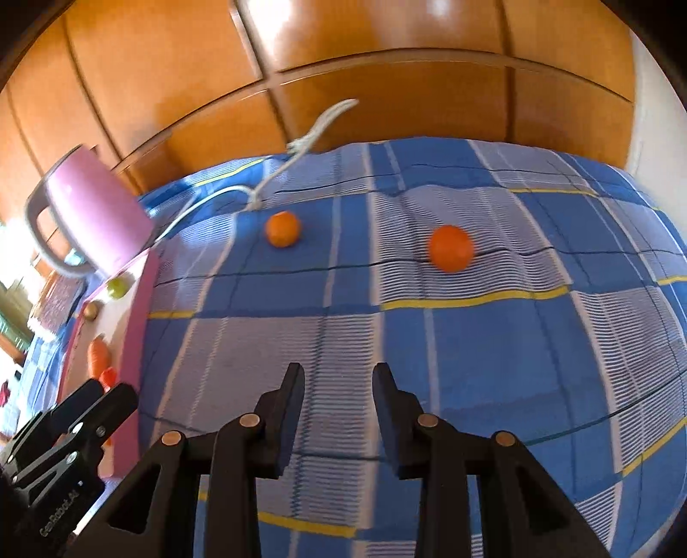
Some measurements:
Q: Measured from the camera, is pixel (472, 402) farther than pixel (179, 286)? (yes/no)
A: no
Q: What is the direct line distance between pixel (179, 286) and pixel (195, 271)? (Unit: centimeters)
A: ~2.6 cm
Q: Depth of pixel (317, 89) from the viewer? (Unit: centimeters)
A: ~31.0 cm
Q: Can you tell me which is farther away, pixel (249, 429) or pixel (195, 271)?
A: pixel (195, 271)
